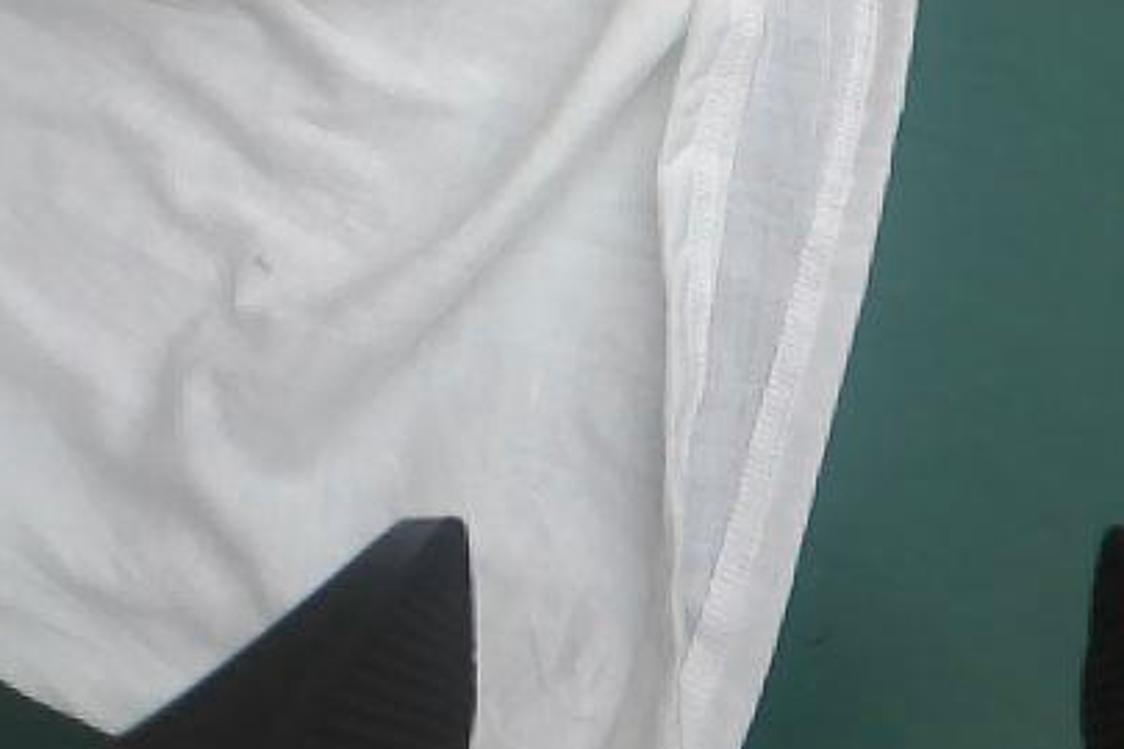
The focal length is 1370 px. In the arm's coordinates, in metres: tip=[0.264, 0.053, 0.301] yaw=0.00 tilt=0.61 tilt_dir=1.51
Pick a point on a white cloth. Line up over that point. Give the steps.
White cloth: at (392, 128)
Where the gripper would land: (729, 611)
Gap right in the image ≈ -0.089 m
Gap up in the image ≈ 0.117 m
Image right, in the arm's axes = (cos(yaw), sin(yaw)) = (cos(0.00), sin(0.00)) = (1.000, 0.000)
Image up, in the arm's axes = (-sin(yaw), cos(yaw)) = (0.000, 1.000)
Move = gap right × image right + gap up × image up = -0.089 × (1.000, 0.000) + 0.117 × (0.000, 1.000) = (-0.089, 0.117) m
New position = tip + move = (0.264, 0.053) + (-0.089, 0.117) = (0.175, 0.170) m
Distance to move = √((-0.089)² + 0.117²) = 0.147 m
Lined up before the move (within 0.02 m)? 0.147 ≥ 0.02, so no
